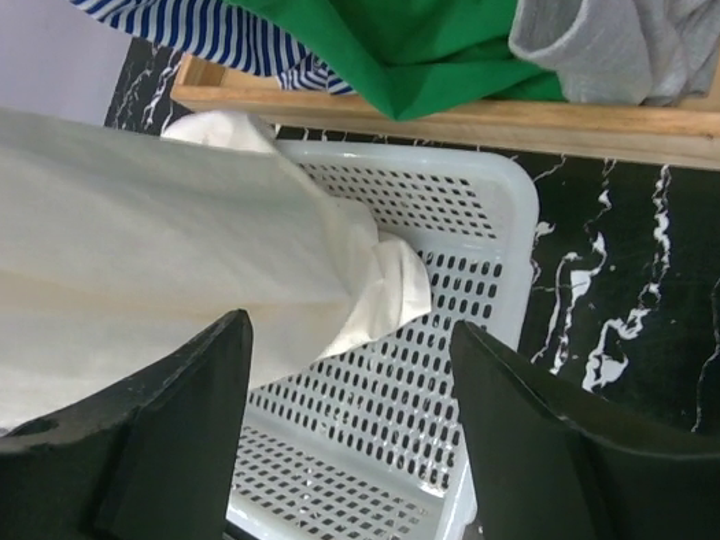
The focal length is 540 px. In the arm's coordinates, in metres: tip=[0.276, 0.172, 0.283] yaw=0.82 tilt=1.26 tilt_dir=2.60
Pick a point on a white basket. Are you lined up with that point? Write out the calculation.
White basket: at (353, 483)
Where the gripper would land if it went straight down: (562, 397)
Error right in the image ≈ -0.153 m
Error up in the image ≈ -0.055 m
Image right, in the arm's axes = (cos(yaw), sin(yaw)) = (cos(0.82), sin(0.82)) = (0.682, 0.731)
Image up, in the arm's axes = (-sin(yaw), cos(yaw)) = (-0.731, 0.682)
Move = error right × image right + error up × image up = -0.153 × (0.682, 0.731) + (-0.055) × (-0.731, 0.682) = (-0.064, -0.149) m
New position = tip + move = (0.276, 0.172) + (-0.064, -0.149) = (0.212, 0.023) m
Distance to move = √((-0.064)² + (-0.149)²) = 0.162 m
Lined up (within 0.02 m)? 0.162 ≥ 0.02, so no
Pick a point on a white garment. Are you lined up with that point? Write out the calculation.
White garment: at (73, 248)
Where the gripper would land if it went straight down: (562, 397)
Error right in the image ≈ -0.133 m
Error up in the image ≈ 0.051 m
Image right, in the arm's axes = (cos(yaw), sin(yaw)) = (cos(0.82), sin(0.82)) = (0.682, 0.731)
Image up, in the arm's axes = (-sin(yaw), cos(yaw)) = (-0.731, 0.682)
Move = error right × image right + error up × image up = -0.133 × (0.682, 0.731) + 0.051 × (-0.731, 0.682) = (-0.128, -0.062) m
New position = tip + move = (0.276, 0.172) + (-0.128, -0.062) = (0.148, 0.110) m
Distance to move = √((-0.128)² + (-0.062)²) = 0.142 m
Lined up (within 0.02 m)? 0.142 ≥ 0.02, so no
